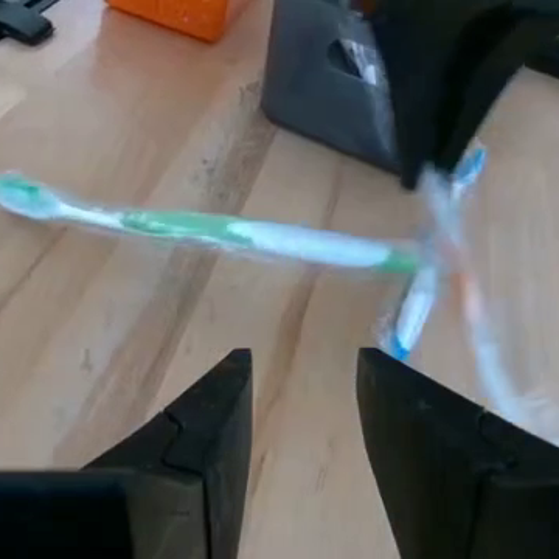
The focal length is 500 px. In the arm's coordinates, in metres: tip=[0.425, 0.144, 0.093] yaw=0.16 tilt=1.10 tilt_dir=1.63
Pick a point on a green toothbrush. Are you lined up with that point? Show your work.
Green toothbrush: pixel (219, 230)
Spot straight below the gripper: (240, 504)
Gap right in the picture ≈ -0.016 m
Gap up in the picture ≈ 0.122 m
Picture right, in the arm's axes = (cos(yaw), sin(yaw)) = (cos(0.16), sin(0.16)) = (0.987, 0.159)
Picture up, in the arm's axes = (-sin(yaw), cos(yaw)) = (-0.159, 0.987)
Move = gap right × picture right + gap up × picture up = -0.016 × (0.987, 0.159) + 0.122 × (-0.159, 0.987) = (-0.035, 0.118) m
Target = tip + move = (0.425, 0.144) + (-0.035, 0.118) = (0.390, 0.262) m
Distance to move = √((-0.035)² + 0.118²) = 0.123 m
Lined up (within 0.02 m)? 0.123 ≥ 0.02, so no
